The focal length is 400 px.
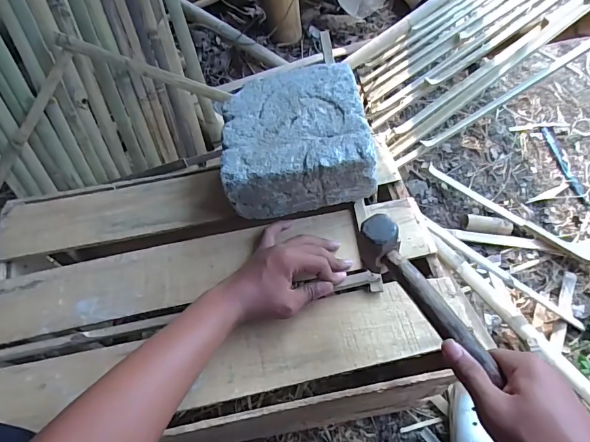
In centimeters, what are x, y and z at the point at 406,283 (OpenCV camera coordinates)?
(10.7, 6.0, 39.0)

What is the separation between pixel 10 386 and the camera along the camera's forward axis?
470 mm

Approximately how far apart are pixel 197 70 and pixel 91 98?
0.746 ft

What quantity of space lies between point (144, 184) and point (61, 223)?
12.8 centimetres

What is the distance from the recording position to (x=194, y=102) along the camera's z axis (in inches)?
35.61

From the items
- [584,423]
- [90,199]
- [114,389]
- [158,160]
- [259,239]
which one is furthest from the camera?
[158,160]

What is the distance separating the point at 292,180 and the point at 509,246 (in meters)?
0.633

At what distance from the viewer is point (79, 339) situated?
0.499 m

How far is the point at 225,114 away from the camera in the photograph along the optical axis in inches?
22.13

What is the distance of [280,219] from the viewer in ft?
1.833

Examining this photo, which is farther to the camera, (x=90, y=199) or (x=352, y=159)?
(x=90, y=199)

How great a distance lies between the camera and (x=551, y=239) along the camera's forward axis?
0.888 meters

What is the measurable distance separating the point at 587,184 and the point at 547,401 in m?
0.871

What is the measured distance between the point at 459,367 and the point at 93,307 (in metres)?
0.432

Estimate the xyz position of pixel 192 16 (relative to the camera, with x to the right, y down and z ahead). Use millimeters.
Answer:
(-267, -535, 1057)

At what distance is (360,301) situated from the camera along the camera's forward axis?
50.6 cm

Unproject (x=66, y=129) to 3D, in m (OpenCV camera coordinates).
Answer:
(-0.480, -0.193, 0.851)

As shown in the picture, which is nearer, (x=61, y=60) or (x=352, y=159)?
(x=352, y=159)

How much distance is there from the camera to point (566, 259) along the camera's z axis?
882 millimetres

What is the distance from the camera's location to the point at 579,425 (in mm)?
294

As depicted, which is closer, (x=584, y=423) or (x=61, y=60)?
(x=584, y=423)

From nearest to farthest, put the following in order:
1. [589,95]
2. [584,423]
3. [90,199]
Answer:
[584,423]
[90,199]
[589,95]

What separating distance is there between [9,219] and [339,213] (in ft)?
1.586
